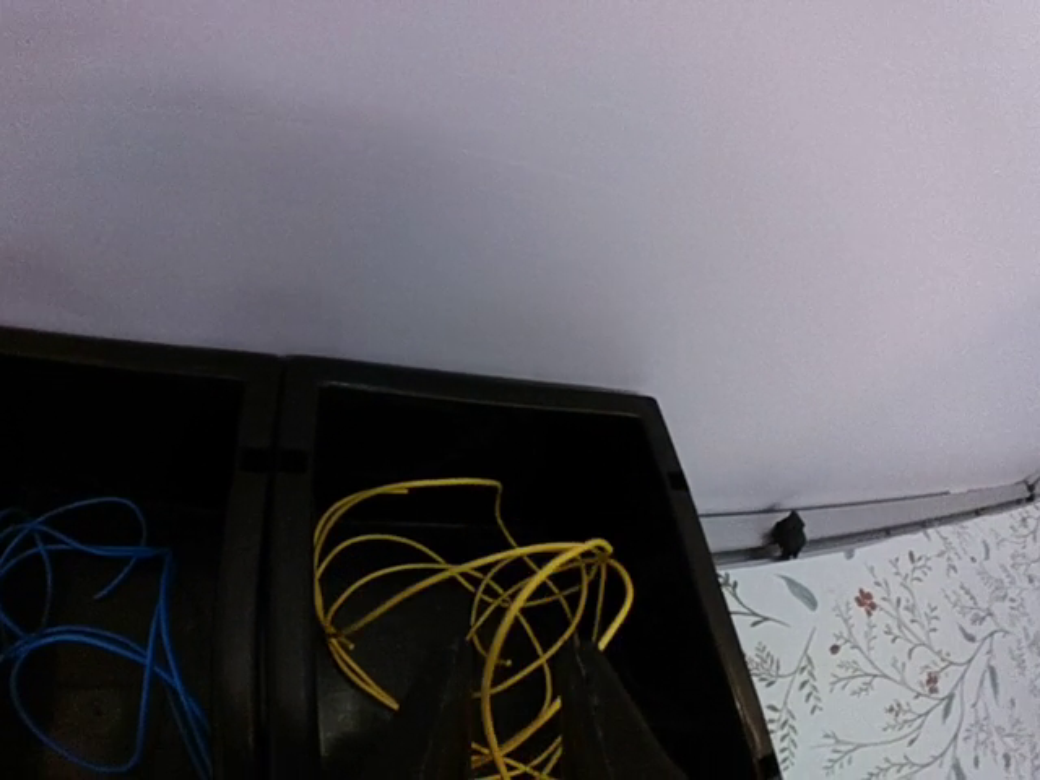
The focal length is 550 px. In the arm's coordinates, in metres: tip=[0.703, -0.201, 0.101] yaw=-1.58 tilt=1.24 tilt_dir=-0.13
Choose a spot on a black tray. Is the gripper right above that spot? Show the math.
Black tray: at (156, 426)
Where the gripper would land: (421, 728)
Error right in the image ≈ -0.100 m
Error up in the image ≈ 0.062 m
Image right, in the arm's axes = (cos(yaw), sin(yaw)) = (cos(-1.58), sin(-1.58)) = (-0.009, -1.000)
Image up, in the arm's axes = (-sin(yaw), cos(yaw)) = (1.000, -0.009)
Move = error right × image right + error up × image up = -0.100 × (-0.009, -1.000) + 0.062 × (1.000, -0.009) = (0.063, 0.099) m
New position = tip + move = (0.703, -0.201) + (0.063, 0.099) = (0.766, -0.102) m
Length of the move = √(0.063² + 0.099²) = 0.117 m
Lined up (within 0.02 m)? 0.117 ≥ 0.02, so no
